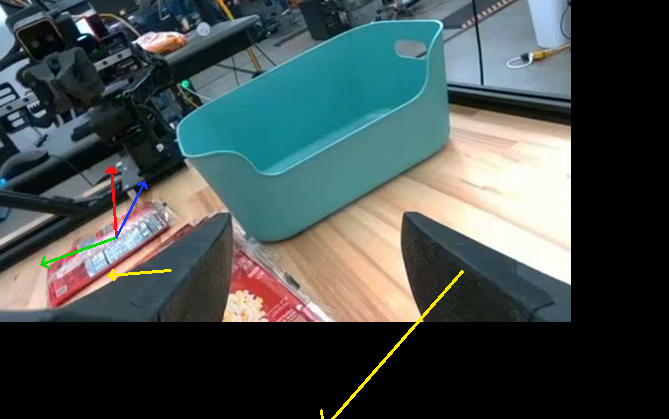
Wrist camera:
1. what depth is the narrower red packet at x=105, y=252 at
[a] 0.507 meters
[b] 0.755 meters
[a] 0.507 meters
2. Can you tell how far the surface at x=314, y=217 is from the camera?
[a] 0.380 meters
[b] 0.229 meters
[a] 0.380 meters
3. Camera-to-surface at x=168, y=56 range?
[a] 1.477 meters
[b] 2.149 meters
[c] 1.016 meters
[c] 1.016 meters
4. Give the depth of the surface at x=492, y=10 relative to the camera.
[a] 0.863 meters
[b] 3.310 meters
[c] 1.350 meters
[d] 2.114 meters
[b] 3.310 meters
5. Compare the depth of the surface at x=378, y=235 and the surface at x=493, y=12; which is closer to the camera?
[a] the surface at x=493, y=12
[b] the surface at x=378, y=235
[b] the surface at x=378, y=235
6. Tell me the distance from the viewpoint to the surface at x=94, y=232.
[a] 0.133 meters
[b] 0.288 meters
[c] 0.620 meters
[c] 0.620 meters
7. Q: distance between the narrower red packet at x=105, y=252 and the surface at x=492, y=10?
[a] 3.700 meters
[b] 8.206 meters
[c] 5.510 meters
[a] 3.700 meters
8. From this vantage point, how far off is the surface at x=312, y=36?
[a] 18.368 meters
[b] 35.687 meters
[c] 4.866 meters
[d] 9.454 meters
[c] 4.866 meters
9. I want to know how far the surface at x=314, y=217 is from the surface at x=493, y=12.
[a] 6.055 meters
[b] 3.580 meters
[b] 3.580 meters
